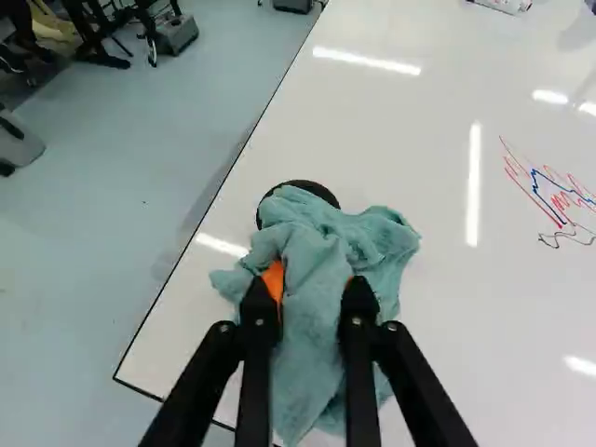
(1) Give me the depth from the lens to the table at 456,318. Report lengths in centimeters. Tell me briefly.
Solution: Around 19.0 centimetres.
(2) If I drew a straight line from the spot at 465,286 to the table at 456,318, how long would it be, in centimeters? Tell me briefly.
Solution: I get 3.2 centimetres.
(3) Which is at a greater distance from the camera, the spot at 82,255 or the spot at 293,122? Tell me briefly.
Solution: The spot at 82,255 is more distant.
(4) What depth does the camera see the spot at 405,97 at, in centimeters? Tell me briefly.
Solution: I'd say 32.1 centimetres.
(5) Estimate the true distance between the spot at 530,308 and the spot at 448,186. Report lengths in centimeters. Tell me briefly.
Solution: Straight line: 13.9 centimetres.
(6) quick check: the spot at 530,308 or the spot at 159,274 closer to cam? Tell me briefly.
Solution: The spot at 530,308.
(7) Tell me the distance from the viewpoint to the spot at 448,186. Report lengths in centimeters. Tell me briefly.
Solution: About 25.3 centimetres.
